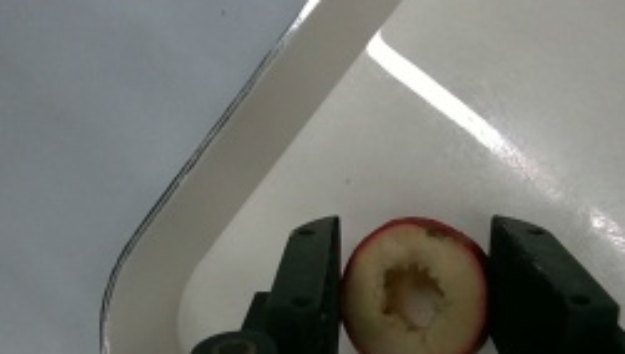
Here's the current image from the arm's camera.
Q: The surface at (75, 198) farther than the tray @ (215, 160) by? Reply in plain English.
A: Seen from the camera, the surface at (75, 198) lies further off than the tray @ (215, 160) by about 2.8 cm.
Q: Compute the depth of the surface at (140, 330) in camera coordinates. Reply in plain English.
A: Along the camera's viewing axis, the surface at (140, 330) is 12.8 cm out.
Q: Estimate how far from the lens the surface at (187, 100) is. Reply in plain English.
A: The camera is separated from the surface at (187, 100) by 14.2 cm.
